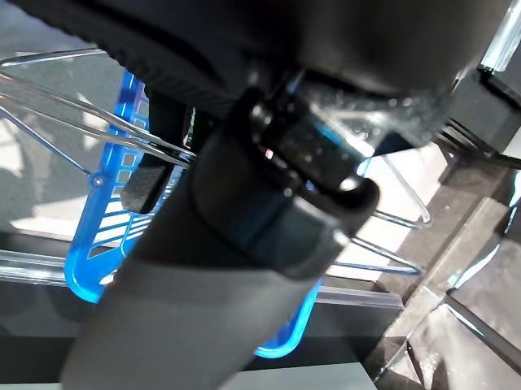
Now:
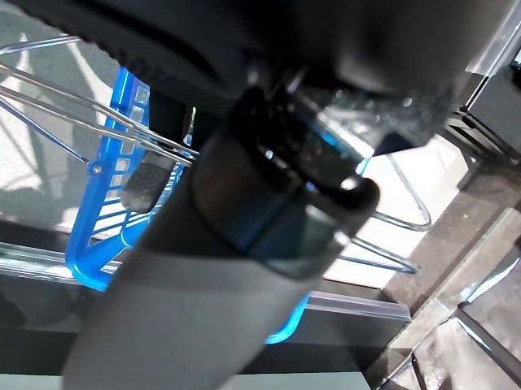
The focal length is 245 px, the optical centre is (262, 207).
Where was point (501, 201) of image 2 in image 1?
[479, 191]
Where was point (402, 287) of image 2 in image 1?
[394, 278]
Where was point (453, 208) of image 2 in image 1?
[435, 200]
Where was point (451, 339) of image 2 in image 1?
[442, 324]
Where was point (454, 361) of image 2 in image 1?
[446, 345]
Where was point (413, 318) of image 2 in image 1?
[405, 306]
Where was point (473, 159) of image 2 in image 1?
[451, 155]
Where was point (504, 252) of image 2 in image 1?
[485, 239]
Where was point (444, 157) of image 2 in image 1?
[425, 154]
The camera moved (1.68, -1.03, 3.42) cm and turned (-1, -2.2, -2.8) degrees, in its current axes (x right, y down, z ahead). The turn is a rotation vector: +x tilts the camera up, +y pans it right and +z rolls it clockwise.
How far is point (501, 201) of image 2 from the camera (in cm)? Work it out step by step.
In image 1: (479, 191)
Lens distortion: small
With the camera's turn undone = (479, 191) rotated by (1, 2.2, 2.8) degrees = (497, 197)
Shift in x = 497 - 501 = -4 px, too small to triangulate
Estimated depth ~ 67.5 cm
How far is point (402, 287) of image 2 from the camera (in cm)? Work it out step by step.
In image 1: (394, 278)
Lens distortion: small
With the camera's turn undone = (394, 278) rotated by (1, 2.2, 2.8) degrees = (402, 282)
Shift in y = 282 - 287 = -5 px, too small to triangulate
Estimated depth ~ 85.5 cm
